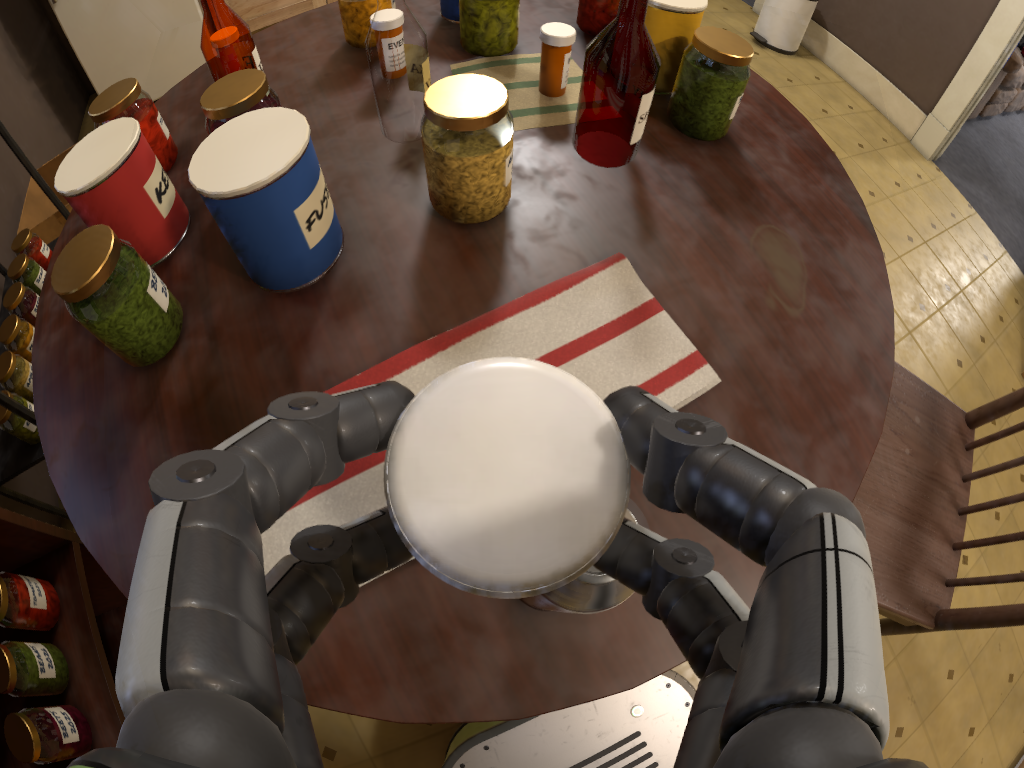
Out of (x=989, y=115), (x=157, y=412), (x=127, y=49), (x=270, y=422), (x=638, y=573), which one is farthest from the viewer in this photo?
(x=989, y=115)

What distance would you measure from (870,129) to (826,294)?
2.116 meters

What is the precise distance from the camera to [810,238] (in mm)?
489

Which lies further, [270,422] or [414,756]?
[414,756]

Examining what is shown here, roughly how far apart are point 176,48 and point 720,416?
2.363m

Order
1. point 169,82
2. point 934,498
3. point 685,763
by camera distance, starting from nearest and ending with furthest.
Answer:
point 685,763, point 934,498, point 169,82

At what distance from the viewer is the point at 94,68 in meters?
1.340

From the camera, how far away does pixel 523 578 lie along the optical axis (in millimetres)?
100

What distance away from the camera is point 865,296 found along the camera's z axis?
0.461 meters

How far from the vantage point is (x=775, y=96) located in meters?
0.608

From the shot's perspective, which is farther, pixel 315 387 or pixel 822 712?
pixel 315 387

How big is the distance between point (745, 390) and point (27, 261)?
1.434m

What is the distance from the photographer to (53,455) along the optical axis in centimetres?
36.1

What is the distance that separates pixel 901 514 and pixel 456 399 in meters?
0.809

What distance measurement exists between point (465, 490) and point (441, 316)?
1.107 ft

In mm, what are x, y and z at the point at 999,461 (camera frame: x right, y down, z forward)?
(1553, 247, 1125)

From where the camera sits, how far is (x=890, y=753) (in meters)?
0.805

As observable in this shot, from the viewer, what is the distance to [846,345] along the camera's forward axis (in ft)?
1.426

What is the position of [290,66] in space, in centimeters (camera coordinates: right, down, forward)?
(-31.7, -45.5, 60.2)

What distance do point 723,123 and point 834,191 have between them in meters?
0.167

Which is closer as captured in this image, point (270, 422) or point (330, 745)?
point (270, 422)

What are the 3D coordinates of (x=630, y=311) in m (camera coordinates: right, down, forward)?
(0.102, -0.062, 0.436)

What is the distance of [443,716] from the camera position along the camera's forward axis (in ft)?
0.994
